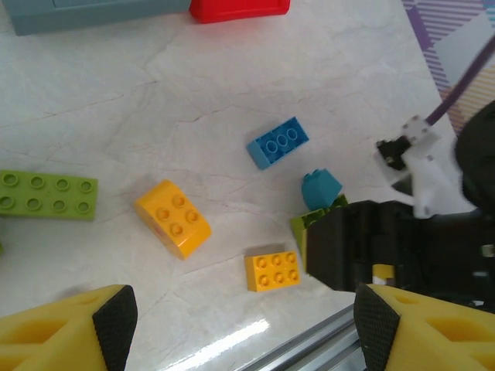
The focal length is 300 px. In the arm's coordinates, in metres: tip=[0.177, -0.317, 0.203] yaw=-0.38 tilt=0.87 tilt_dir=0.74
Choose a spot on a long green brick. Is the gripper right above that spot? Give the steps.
Long green brick: at (46, 195)
Where the gripper would land: (143, 290)
Error right in the picture ≈ -0.077 m
Error up in the picture ≈ 0.067 m
Picture right, in the arm's axes = (cos(yaw), sin(yaw)) = (cos(-0.38), sin(-0.38)) = (0.929, -0.371)
Picture up, in the arm's axes = (-sin(yaw), cos(yaw)) = (0.371, 0.929)
Move = error right * picture right + error up * picture up = -0.077 * (0.929, -0.371) + 0.067 * (0.371, 0.929) = (-0.047, 0.091) m
New position = tip + move = (0.177, -0.317) + (-0.047, 0.091) = (0.130, -0.226) m
Length of the move = sqrt((-0.047)^2 + 0.091^2) = 0.102 m
Lined up (within 0.02 m)? 0.102 >= 0.02, so no
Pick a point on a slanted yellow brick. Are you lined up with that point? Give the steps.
Slanted yellow brick: at (172, 217)
Where the gripper would land: (143, 290)
Error right in the picture ≈ 0.012 m
Error up in the picture ≈ 0.054 m
Picture right, in the arm's axes = (cos(yaw), sin(yaw)) = (cos(-0.38), sin(-0.38)) = (0.929, -0.371)
Picture up, in the arm's axes = (-sin(yaw), cos(yaw)) = (0.371, 0.929)
Move = error right * picture right + error up * picture up = 0.012 * (0.929, -0.371) + 0.054 * (0.371, 0.929) = (0.031, 0.046) m
New position = tip + move = (0.177, -0.317) + (0.031, 0.046) = (0.208, -0.271) m
Length of the move = sqrt(0.031^2 + 0.046^2) = 0.055 m
Lined up (within 0.02 m)? 0.055 >= 0.02, so no
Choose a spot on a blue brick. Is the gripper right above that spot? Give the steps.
Blue brick: at (278, 141)
Where the gripper would land: (143, 290)
Error right in the picture ≈ 0.125 m
Error up in the picture ≈ 0.150 m
Picture right, in the arm's axes = (cos(yaw), sin(yaw)) = (cos(-0.38), sin(-0.38)) = (0.929, -0.371)
Picture up, in the arm's axes = (-sin(yaw), cos(yaw)) = (0.371, 0.929)
Move = error right * picture right + error up * picture up = 0.125 * (0.929, -0.371) + 0.150 * (0.371, 0.929) = (0.172, 0.093) m
New position = tip + move = (0.177, -0.317) + (0.172, 0.093) = (0.349, -0.224) m
Length of the move = sqrt(0.172^2 + 0.093^2) = 0.196 m
Lined up (within 0.02 m)? 0.196 >= 0.02, so no
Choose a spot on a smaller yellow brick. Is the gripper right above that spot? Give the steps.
Smaller yellow brick: at (273, 270)
Where the gripper would land: (143, 290)
Error right in the picture ≈ 0.113 m
Error up in the picture ≈ 0.016 m
Picture right, in the arm's axes = (cos(yaw), sin(yaw)) = (cos(-0.38), sin(-0.38)) = (0.929, -0.371)
Picture up, in the arm's axes = (-sin(yaw), cos(yaw)) = (0.371, 0.929)
Move = error right * picture right + error up * picture up = 0.113 * (0.929, -0.371) + 0.016 * (0.371, 0.929) = (0.111, -0.027) m
New position = tip + move = (0.177, -0.317) + (0.111, -0.027) = (0.288, -0.344) m
Length of the move = sqrt(0.111^2 + (-0.027)^2) = 0.114 m
Lined up (within 0.02 m)? 0.114 >= 0.02, so no
